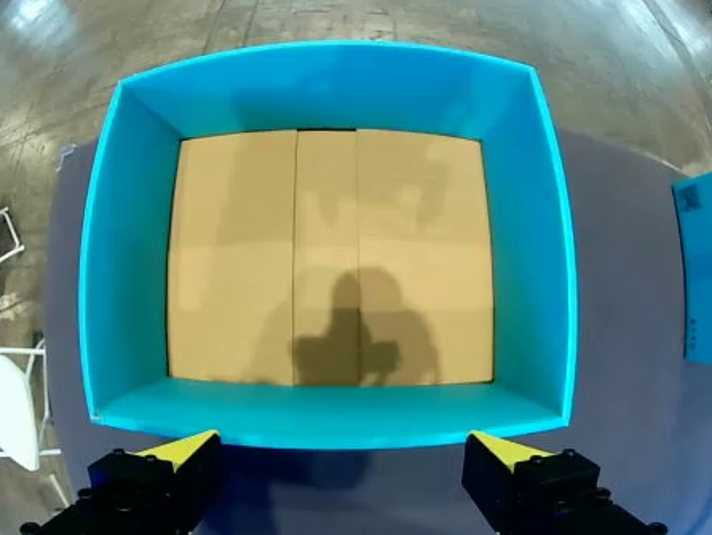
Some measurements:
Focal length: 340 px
> Estimate depth: point (217, 248). Answer in a sentence.
Point (217, 248) sits about 33.9 cm away.
> Guess how far point (444, 98) is from the lens. Answer in a sentence.
It's about 29.6 cm away.
> How far away from the viewer does point (275, 427) sit? Answer in a sentence.
It's roughly 20.7 cm from the lens.
> How far away does point (479, 519) sit from the point where this was shot? Answer in a sentence.
I'd estimate 31.4 cm.
> Work out how far point (481, 184) is from the camera's viewpoint. Answer in a sentence.
That's 36.0 cm.
> How far from the camera would you say point (518, 416) is? Answer in a sentence.
I'd estimate 21.4 cm.
